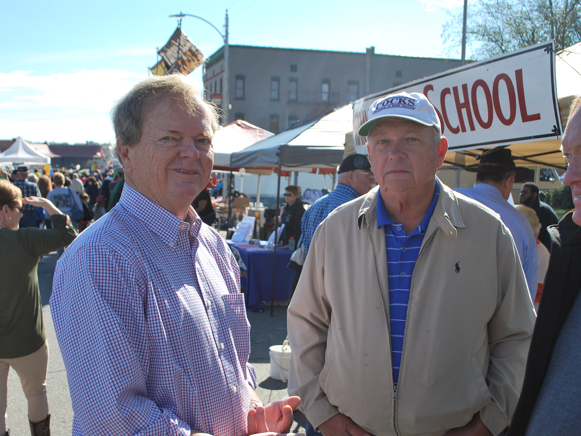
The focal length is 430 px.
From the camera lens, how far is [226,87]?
20.4 m

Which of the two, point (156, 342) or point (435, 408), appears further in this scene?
point (435, 408)

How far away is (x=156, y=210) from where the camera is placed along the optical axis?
1.44 metres

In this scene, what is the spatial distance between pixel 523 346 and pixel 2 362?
3.00 meters

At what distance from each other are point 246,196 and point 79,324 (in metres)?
16.2

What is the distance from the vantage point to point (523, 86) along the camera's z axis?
2.97m

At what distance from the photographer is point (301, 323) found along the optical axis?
6.41 feet

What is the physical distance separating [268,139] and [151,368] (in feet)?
22.2

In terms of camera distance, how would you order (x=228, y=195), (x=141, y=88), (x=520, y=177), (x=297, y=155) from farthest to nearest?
(x=228, y=195), (x=297, y=155), (x=520, y=177), (x=141, y=88)

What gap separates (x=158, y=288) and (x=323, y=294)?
0.85 m

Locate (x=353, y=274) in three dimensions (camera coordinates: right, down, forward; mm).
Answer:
(259, 233, 1773)

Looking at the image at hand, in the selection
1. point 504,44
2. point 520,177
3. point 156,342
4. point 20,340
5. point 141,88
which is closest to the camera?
point 156,342

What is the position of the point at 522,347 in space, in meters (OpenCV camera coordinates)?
(0.92, 0.51, 1.73)

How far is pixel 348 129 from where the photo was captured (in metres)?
6.87

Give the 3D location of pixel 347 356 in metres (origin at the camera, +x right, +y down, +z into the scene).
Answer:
(0.23, 0.56, 1.75)

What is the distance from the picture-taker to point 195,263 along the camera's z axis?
1.50 metres

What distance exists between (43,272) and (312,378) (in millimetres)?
8220

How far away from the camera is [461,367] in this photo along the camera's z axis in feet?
5.38

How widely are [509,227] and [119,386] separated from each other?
2730 millimetres

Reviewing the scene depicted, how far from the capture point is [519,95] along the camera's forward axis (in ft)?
9.86

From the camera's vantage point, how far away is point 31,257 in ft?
9.49

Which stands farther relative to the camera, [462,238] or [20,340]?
[20,340]

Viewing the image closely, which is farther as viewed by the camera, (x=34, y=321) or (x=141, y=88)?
(x=34, y=321)
